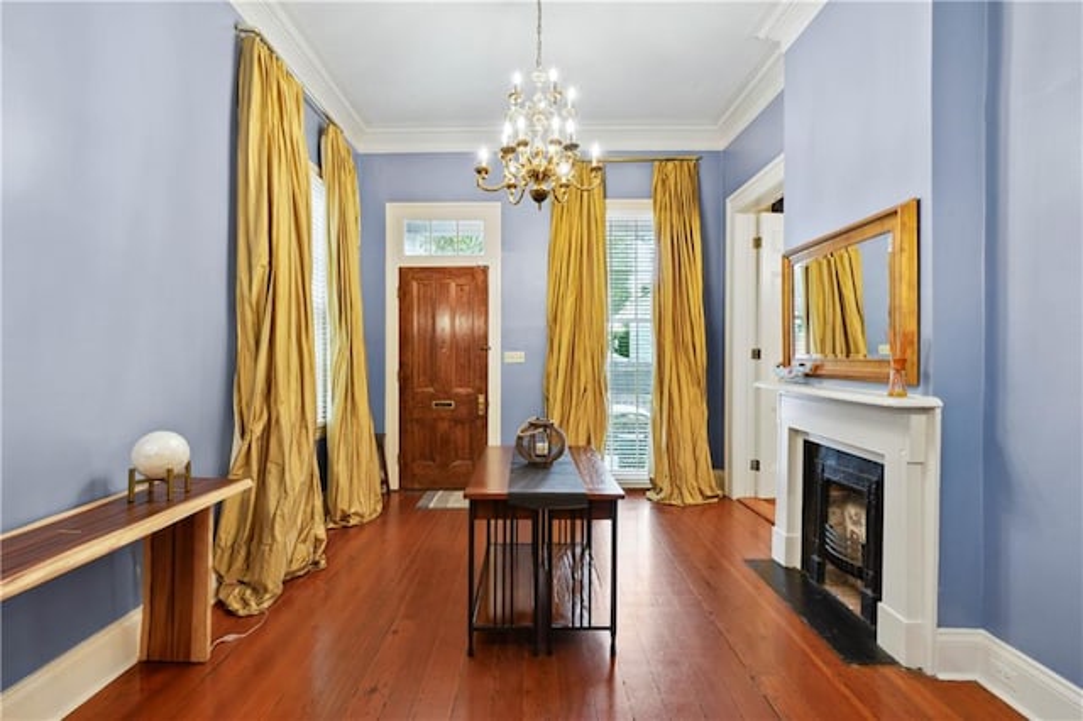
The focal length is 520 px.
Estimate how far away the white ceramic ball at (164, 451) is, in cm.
194.1
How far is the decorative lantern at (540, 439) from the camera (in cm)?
264.5
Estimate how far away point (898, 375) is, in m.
2.166
